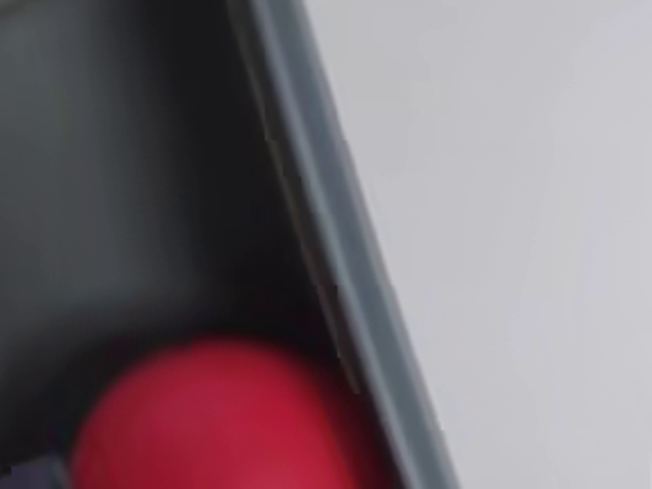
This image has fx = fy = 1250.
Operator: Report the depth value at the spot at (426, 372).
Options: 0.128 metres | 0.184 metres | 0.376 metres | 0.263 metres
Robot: 0.263 metres
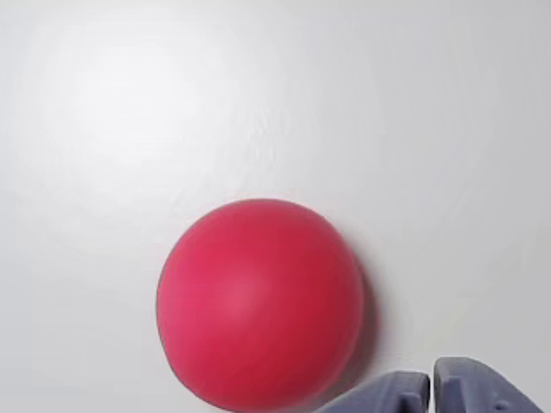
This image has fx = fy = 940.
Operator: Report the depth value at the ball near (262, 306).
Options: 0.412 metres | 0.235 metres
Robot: 0.235 metres
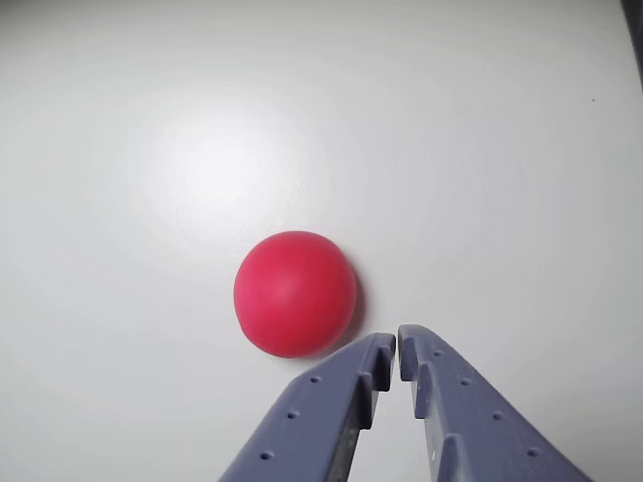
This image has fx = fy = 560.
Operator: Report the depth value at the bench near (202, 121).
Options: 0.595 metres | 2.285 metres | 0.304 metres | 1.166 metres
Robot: 0.304 metres
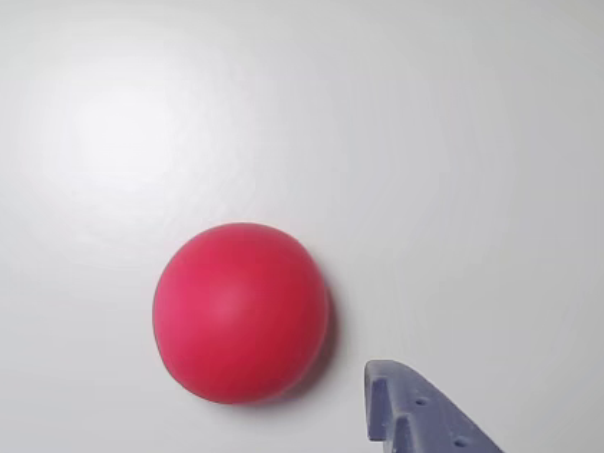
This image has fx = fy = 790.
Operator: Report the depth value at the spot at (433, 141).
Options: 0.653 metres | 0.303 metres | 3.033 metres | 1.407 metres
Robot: 0.303 metres
